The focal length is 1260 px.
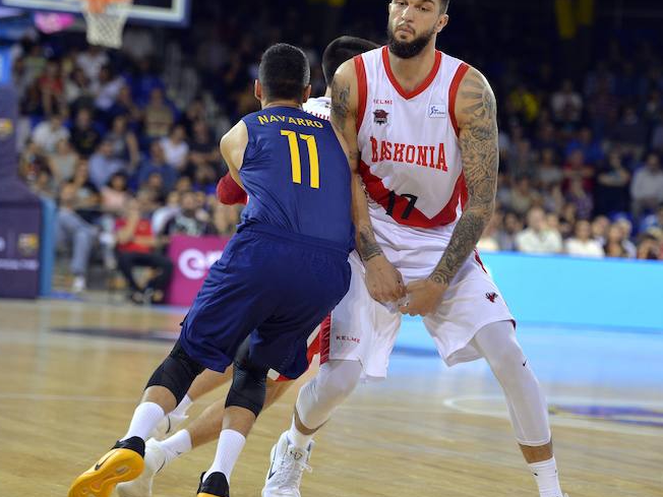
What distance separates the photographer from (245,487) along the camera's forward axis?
18.5ft

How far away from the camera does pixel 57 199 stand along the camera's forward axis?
19.1 meters

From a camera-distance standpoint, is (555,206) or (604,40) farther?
(604,40)

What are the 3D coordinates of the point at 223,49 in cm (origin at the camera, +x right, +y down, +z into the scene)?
(-233, -429, 2715)

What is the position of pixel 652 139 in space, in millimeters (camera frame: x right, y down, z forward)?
(6596, -2238, 25624)

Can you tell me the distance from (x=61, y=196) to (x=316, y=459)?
13.2 m

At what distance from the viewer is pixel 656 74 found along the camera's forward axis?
92.0ft

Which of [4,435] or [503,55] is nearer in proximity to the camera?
[4,435]

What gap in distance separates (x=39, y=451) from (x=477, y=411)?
3.52 meters

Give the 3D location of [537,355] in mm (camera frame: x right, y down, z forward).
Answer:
(2145, 1113, 13035)

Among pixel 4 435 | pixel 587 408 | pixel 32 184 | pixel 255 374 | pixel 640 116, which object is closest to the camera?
pixel 255 374

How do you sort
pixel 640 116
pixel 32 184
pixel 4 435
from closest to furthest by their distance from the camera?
pixel 4 435 < pixel 32 184 < pixel 640 116

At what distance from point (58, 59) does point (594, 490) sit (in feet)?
64.4

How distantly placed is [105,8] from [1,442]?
37.2 ft

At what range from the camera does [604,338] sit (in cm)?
1629

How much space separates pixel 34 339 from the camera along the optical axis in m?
11.7

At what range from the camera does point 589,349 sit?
568 inches

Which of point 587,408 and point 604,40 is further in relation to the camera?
point 604,40

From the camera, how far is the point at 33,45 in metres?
23.2

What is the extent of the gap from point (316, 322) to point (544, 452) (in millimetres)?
1026

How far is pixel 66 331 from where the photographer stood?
1271 cm

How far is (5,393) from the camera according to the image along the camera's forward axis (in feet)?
26.5

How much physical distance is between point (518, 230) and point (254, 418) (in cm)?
1508
